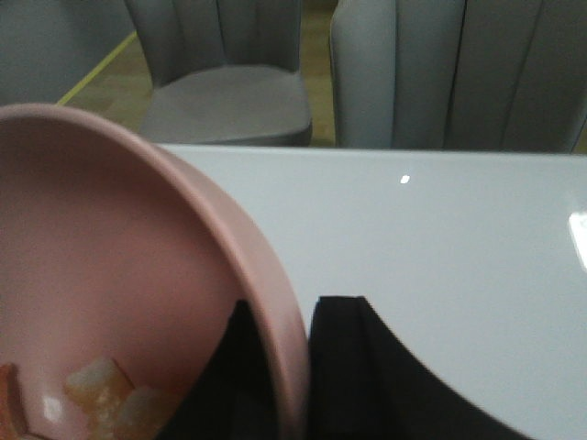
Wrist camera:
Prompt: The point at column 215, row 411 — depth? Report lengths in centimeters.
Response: 6.9

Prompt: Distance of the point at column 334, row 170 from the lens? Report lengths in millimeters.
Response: 525

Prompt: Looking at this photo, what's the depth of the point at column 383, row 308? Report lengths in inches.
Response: 15.0

